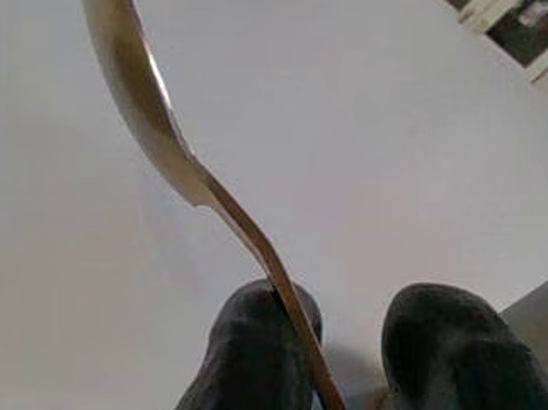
Depth comparison between the surface at <109, 34> and the surface at <114, 393>: which is farther? Answer: The surface at <114, 393>.
Depth to the surface at <104, 334>, please. Answer: 5.8 inches.
Depth to the surface at <116, 28>, please. Answer: 4.5 inches.
Compute the depth of the surface at <87, 359> in camera coordinates. Answer: 5.5 inches.
What distance is the surface at <443, 351> from the camera at? Answer: 3.2 inches.
What distance separates the surface at <181, 271> from the camera? Answer: 6.9 inches.
